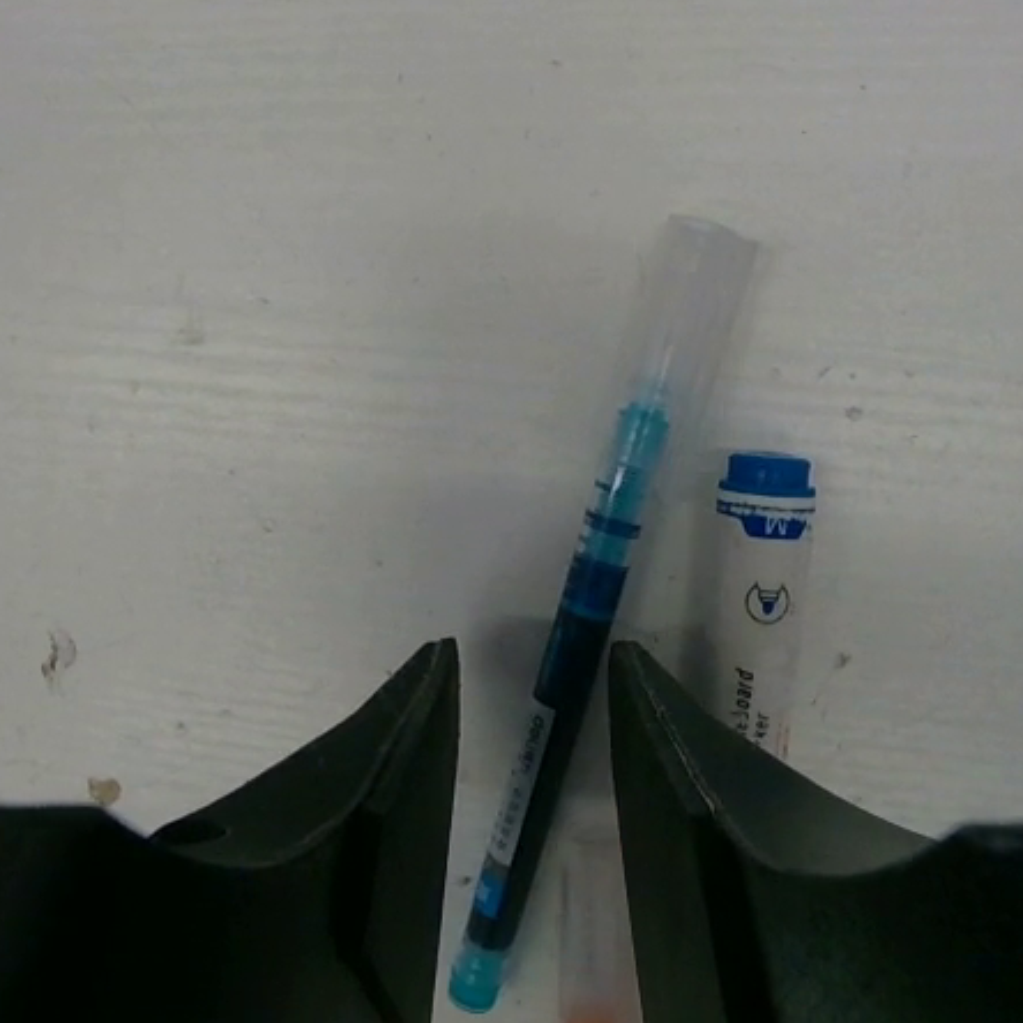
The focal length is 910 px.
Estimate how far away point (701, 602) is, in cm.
15.5
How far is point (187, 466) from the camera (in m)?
0.162
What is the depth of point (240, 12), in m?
0.152
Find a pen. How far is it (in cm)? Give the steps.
Position in the image: (696, 279)
Edge pixels: (449, 981), (716, 225)
Size in the image = √((716 - 449)² + (981 - 225)²) = 802 px
True size ≈ 14.4 cm
Distance from the camera = focal length × true size / size in the image = 910 × 14.4 / 802 = 16.3 cm
